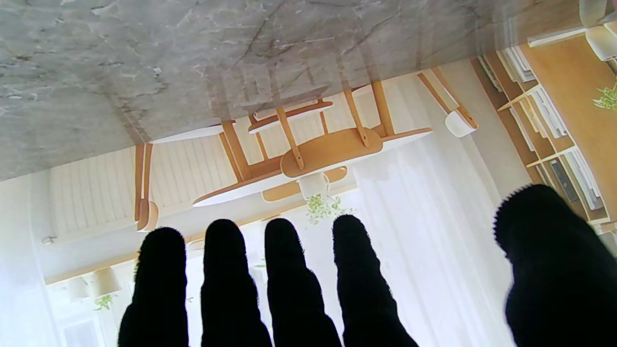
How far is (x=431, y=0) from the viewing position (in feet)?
0.948

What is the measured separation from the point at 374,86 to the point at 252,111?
222 millimetres

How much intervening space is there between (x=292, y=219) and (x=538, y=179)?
42.3cm

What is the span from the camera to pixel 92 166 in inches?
19.79

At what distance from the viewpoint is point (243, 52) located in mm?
287

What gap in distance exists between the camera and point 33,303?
0.458 metres

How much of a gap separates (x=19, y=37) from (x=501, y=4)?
1.429ft

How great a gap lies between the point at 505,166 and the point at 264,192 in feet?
1.356

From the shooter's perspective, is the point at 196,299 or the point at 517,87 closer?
the point at 196,299

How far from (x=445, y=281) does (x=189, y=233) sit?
40.7 centimetres

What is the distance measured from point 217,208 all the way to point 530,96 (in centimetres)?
59.1

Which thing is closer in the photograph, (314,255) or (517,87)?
(314,255)

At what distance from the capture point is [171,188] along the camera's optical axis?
51.4 cm

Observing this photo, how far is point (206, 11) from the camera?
21.0cm

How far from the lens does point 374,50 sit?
0.388 metres

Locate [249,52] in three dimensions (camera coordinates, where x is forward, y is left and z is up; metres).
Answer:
(0.291, 0.054, 0.111)

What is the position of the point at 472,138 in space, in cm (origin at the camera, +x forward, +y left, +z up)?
(53.7, -28.8, 6.1)

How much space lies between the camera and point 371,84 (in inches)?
22.08

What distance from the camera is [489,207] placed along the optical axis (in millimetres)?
504

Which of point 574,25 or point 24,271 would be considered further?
point 574,25

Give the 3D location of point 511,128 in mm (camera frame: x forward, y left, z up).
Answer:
(541, -361, 79)
